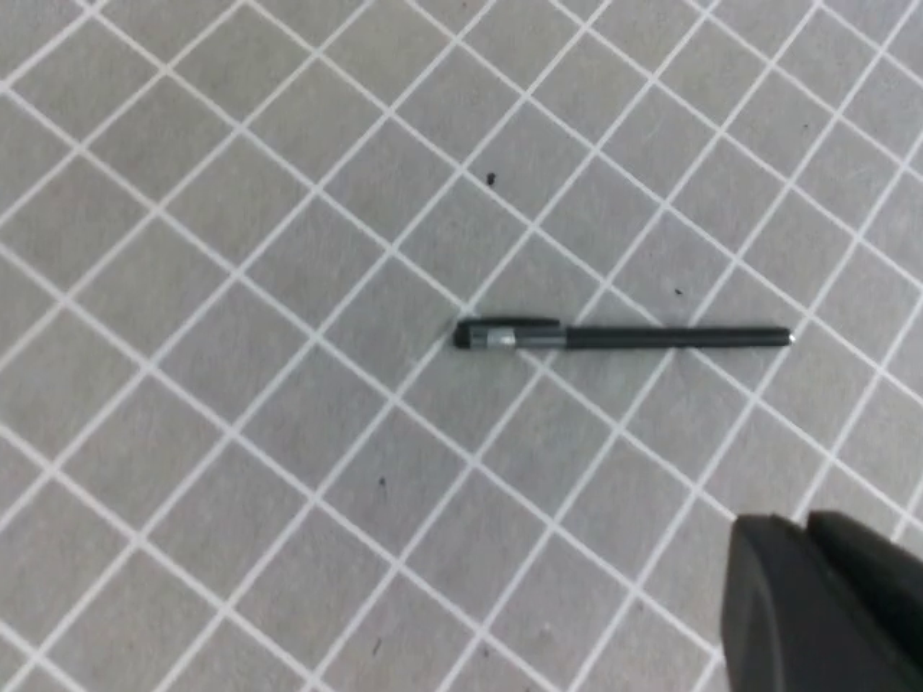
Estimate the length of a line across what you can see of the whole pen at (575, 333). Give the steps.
True span ~ 14.6 cm
Endpoints: (453, 333), (791, 333)
Span in pixels = 791 - 453 = 338 px
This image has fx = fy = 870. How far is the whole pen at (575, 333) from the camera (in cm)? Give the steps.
Depth = focal length * true span / span in pixels = 870 * 14.6 / 338 = 37.6 cm
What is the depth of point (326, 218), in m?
0.349
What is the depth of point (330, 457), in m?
0.320
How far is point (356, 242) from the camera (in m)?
0.349
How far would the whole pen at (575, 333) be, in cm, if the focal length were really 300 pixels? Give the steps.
Depth = focal length * true span / span in pixels = 300 * 14.6 / 338 = 13.0 cm
